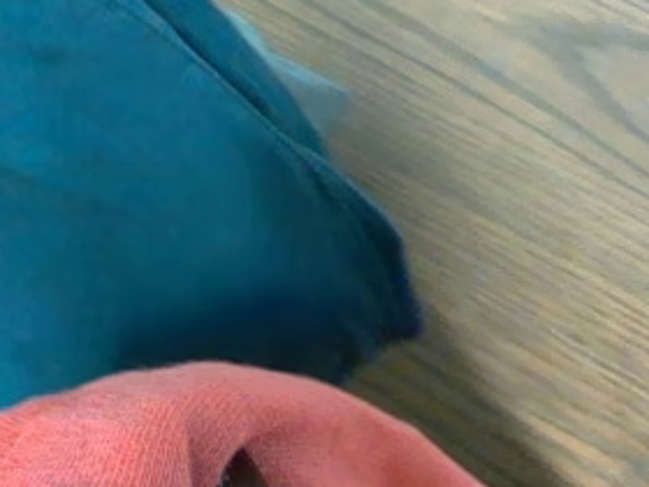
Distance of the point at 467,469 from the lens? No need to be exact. roughly 0.31 meters
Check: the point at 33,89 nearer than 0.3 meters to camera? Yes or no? yes
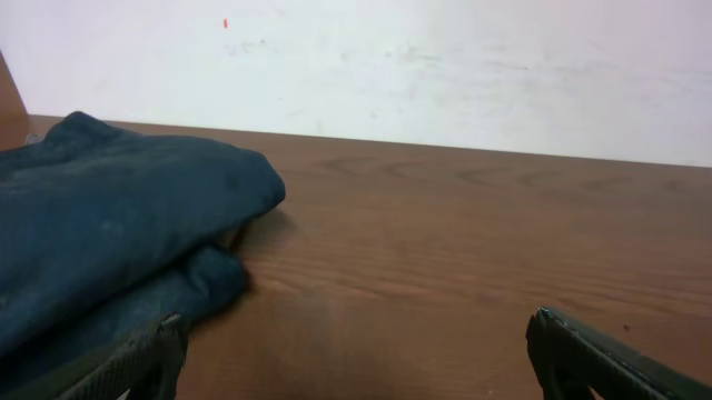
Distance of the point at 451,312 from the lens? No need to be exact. roughly 0.31 meters
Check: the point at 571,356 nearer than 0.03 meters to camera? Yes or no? no
